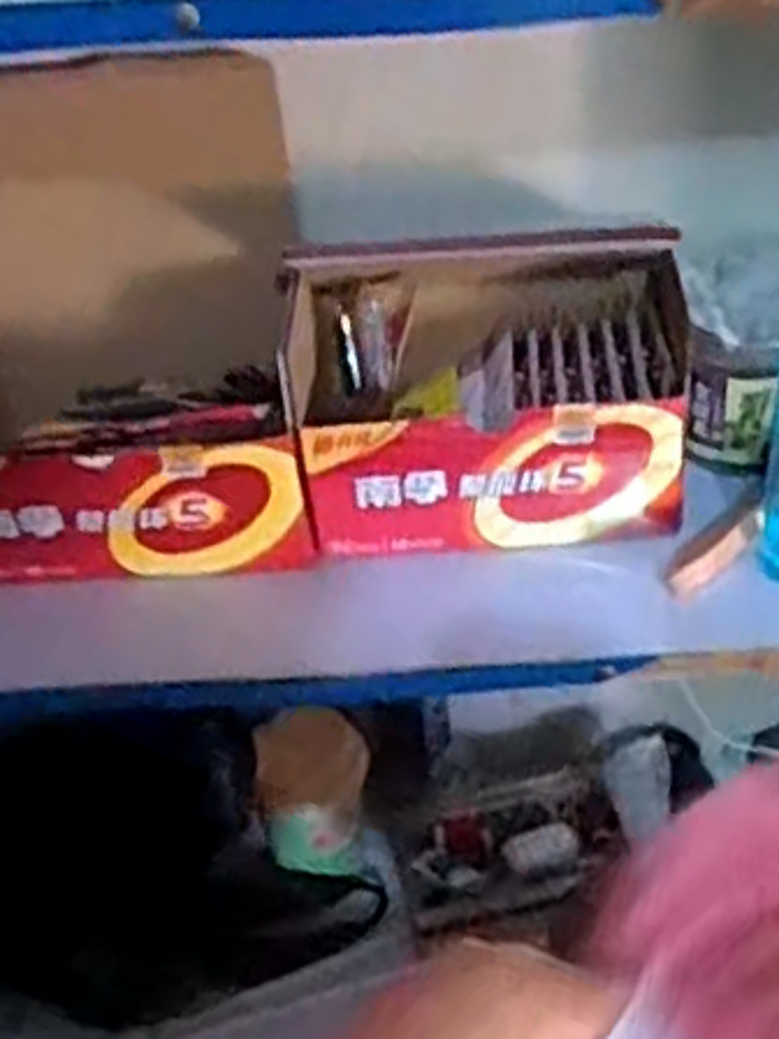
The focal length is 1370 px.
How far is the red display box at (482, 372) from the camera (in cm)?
74.0
